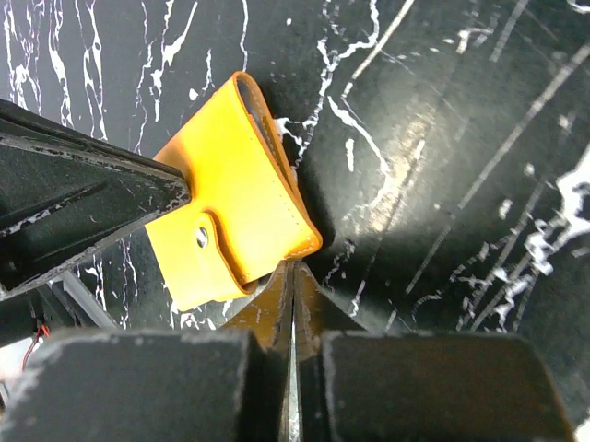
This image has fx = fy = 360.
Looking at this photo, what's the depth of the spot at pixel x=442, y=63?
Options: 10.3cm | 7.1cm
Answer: 10.3cm
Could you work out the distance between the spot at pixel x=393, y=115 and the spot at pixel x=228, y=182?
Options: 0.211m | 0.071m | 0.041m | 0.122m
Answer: 0.071m
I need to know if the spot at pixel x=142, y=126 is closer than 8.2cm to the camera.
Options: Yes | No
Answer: No
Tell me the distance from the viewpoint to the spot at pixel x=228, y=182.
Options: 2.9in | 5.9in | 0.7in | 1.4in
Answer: 5.9in
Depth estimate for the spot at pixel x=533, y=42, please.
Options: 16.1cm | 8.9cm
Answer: 8.9cm
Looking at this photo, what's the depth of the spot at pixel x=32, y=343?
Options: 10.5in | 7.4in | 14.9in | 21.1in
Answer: 14.9in
